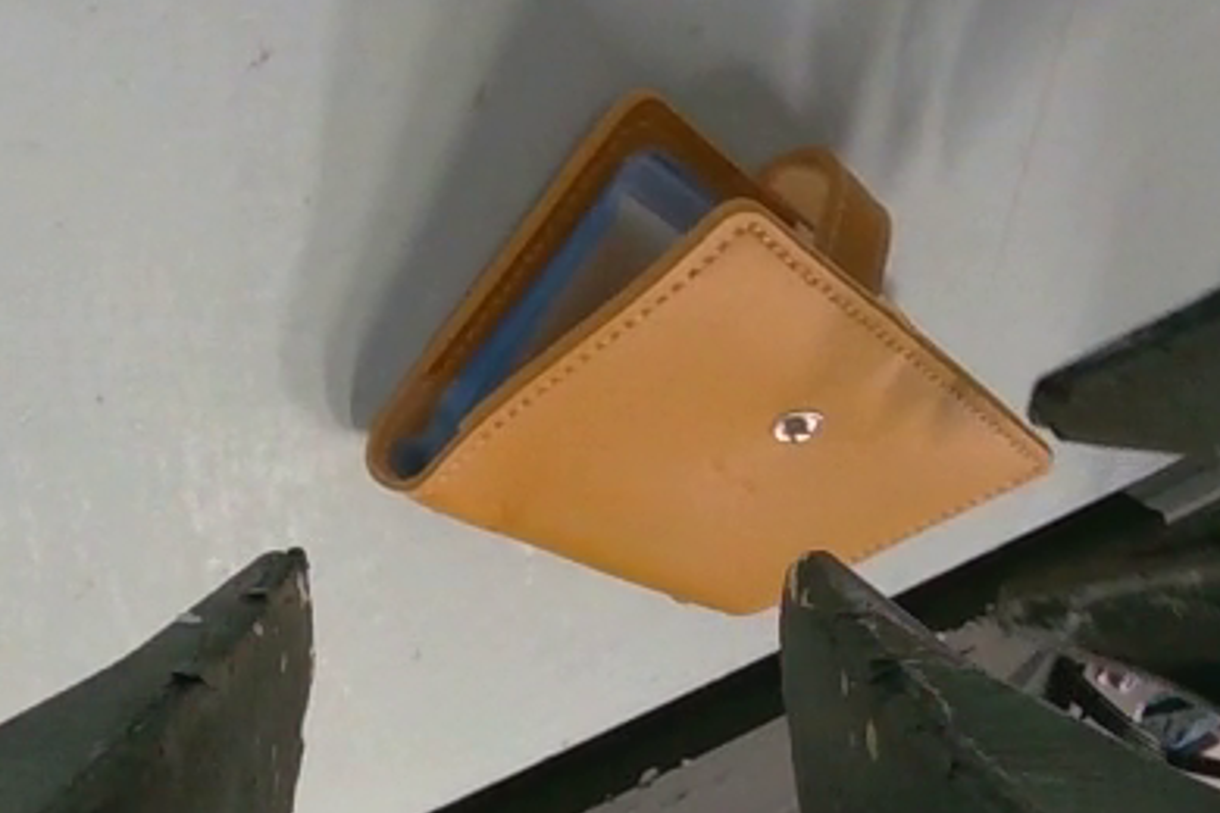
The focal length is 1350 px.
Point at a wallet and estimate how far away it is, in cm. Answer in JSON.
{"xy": [680, 411], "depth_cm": 22.2}
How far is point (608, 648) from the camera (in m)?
0.293
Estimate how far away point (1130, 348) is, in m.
0.243
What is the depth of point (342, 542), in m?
0.233
